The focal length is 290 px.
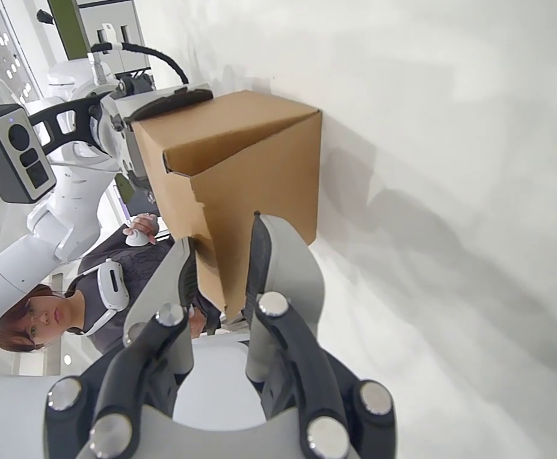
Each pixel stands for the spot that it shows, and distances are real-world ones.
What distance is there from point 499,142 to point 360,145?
53mm

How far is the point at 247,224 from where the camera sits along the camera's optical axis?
0.444 ft

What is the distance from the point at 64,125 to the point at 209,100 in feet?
0.56

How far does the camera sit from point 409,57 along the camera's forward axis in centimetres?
9.2

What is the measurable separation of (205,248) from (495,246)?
4.13 inches

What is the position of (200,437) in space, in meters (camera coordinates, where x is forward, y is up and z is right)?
(0.054, -0.042, -0.016)

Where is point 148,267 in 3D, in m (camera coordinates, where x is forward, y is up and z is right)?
(0.874, -0.121, -0.424)

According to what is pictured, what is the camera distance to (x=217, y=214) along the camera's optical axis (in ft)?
0.39

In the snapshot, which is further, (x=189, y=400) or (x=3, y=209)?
(x=3, y=209)

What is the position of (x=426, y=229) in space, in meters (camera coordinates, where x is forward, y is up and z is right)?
(0.109, 0.000, 0.052)

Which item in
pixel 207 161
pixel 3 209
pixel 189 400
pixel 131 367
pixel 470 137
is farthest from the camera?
pixel 3 209

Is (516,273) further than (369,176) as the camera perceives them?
No

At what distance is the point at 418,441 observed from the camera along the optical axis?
0.512 feet

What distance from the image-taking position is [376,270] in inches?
5.62

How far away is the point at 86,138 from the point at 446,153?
0.29m

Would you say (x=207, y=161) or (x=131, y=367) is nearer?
(x=131, y=367)

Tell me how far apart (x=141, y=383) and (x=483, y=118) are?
0.11 meters

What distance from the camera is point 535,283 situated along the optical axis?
0.08 meters

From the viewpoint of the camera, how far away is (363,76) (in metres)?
0.11

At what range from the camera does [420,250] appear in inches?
4.52

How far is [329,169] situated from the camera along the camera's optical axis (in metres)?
0.15

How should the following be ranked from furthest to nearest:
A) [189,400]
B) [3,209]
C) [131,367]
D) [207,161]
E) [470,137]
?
1. [3,209]
2. [189,400]
3. [207,161]
4. [470,137]
5. [131,367]

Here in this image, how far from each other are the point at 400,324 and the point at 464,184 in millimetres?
76
